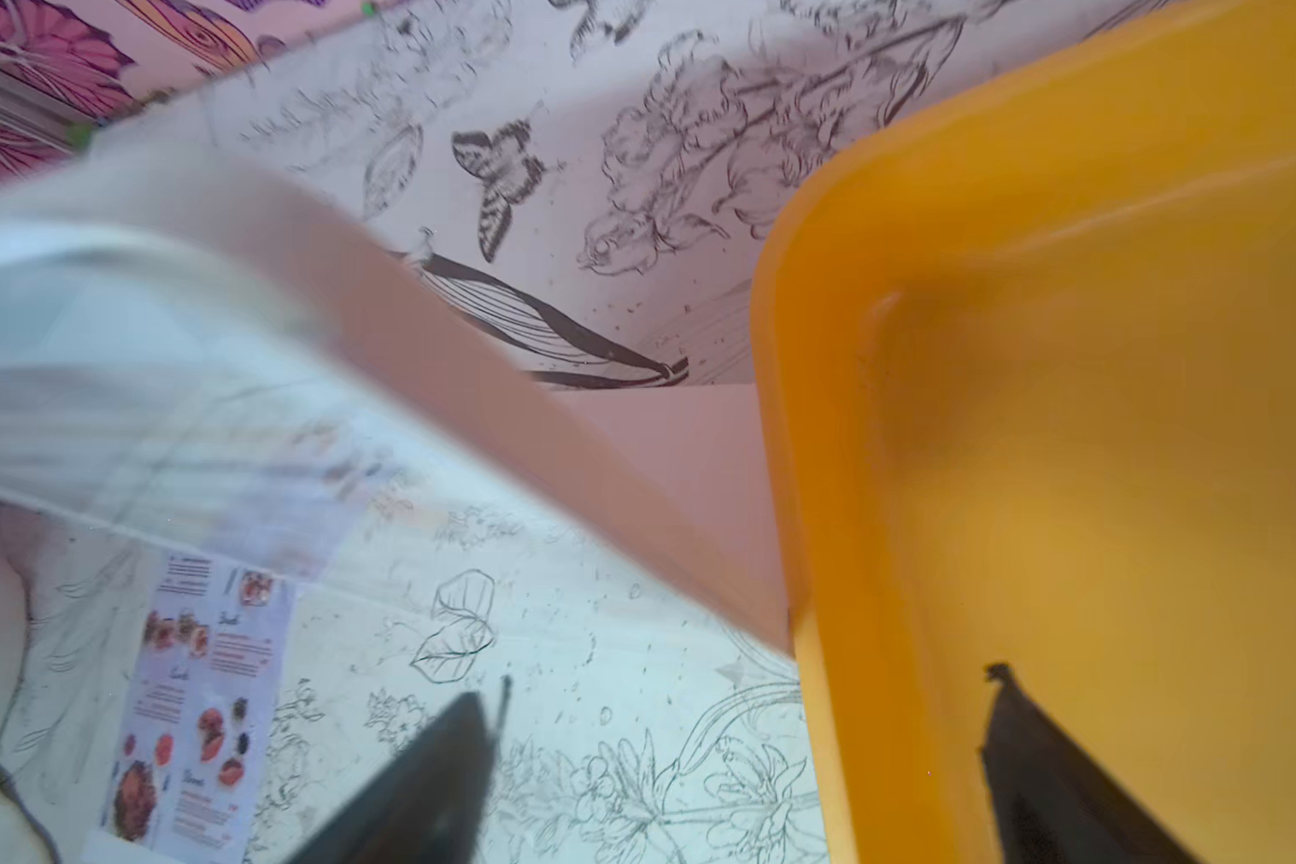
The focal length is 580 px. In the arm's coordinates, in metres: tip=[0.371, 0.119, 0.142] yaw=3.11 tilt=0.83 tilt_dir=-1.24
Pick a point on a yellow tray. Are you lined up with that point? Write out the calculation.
Yellow tray: pixel (1161, 317)
Going straight down, the gripper lands at: (821, 679)
Offset right in the picture ≈ 0.107 m
Offset up in the picture ≈ 0.105 m
Picture right, in the arm's axes = (cos(yaw), sin(yaw)) = (cos(3.11), sin(3.11)) = (-1.000, 0.032)
Picture up, in the arm's axes = (-sin(yaw), cos(yaw)) = (-0.032, -1.000)
Move = offset right * picture right + offset up * picture up = 0.107 * (-1.000, 0.032) + 0.105 * (-0.032, -1.000) = (-0.110, -0.102) m
Goal = tip + move = (0.371, 0.119) + (-0.110, -0.102) = (0.261, 0.017) m
Distance to move = sqrt((-0.110)^2 + (-0.102)^2) = 0.150 m
Lined up (within 0.02 m)? 0.150 >= 0.02, so no
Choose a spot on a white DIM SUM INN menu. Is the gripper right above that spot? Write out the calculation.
White DIM SUM INN menu: pixel (176, 816)
Going straight down, the gripper lands at: (821, 679)
Offset right in the picture ≈ -0.381 m
Offset up in the picture ≈ -0.095 m
Picture right, in the arm's axes = (cos(yaw), sin(yaw)) = (cos(3.11), sin(3.11)) = (-1.000, 0.032)
Picture up, in the arm's axes = (-sin(yaw), cos(yaw)) = (-0.032, -1.000)
Move = offset right * picture right + offset up * picture up = -0.381 * (-1.000, 0.032) + (-0.095) * (-0.032, -1.000) = (0.384, 0.083) m
Goal = tip + move = (0.371, 0.119) + (0.384, 0.083) = (0.755, 0.202) m
Distance to move = sqrt(0.384^2 + 0.083^2) = 0.393 m
Lined up (within 0.02 m)? 0.393 >= 0.02, so no
